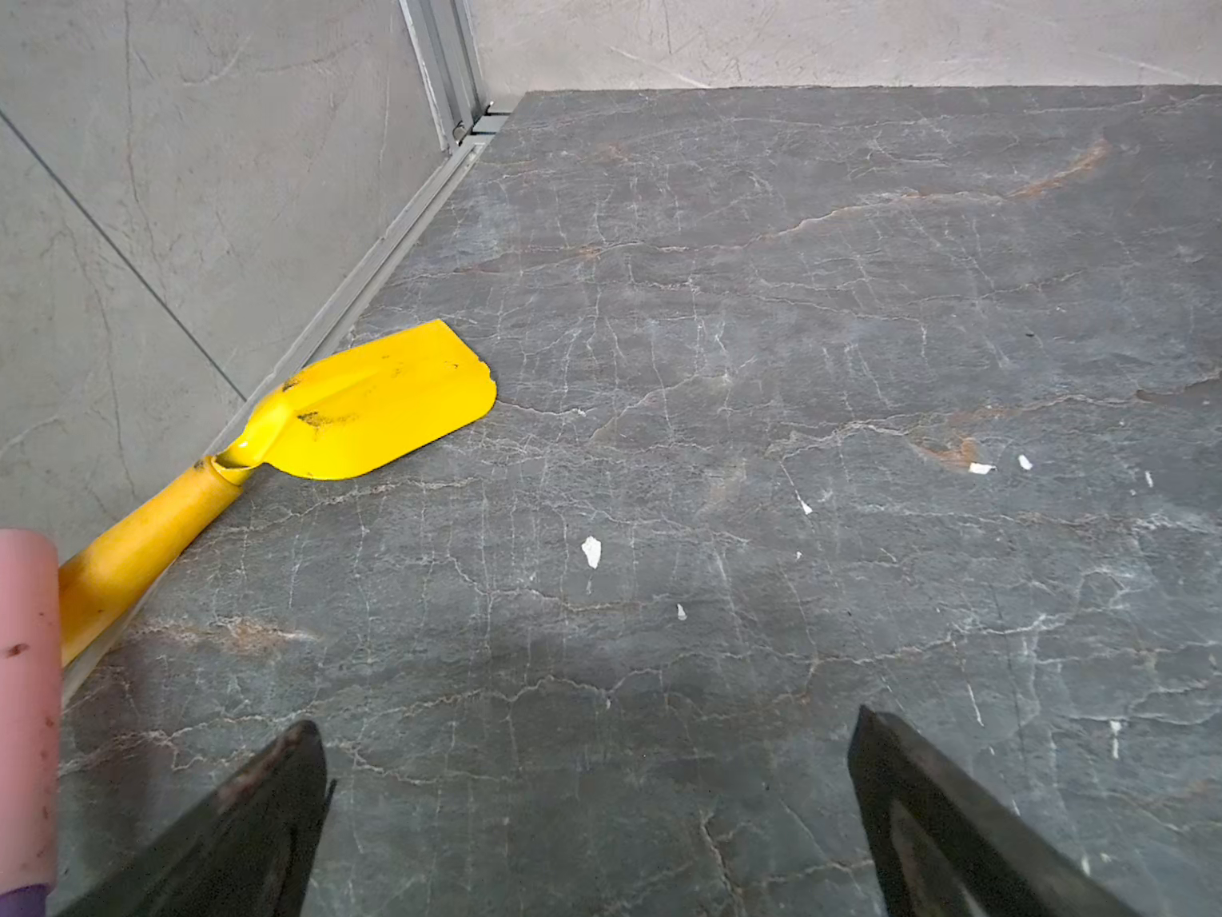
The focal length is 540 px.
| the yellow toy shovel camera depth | 0.197m |
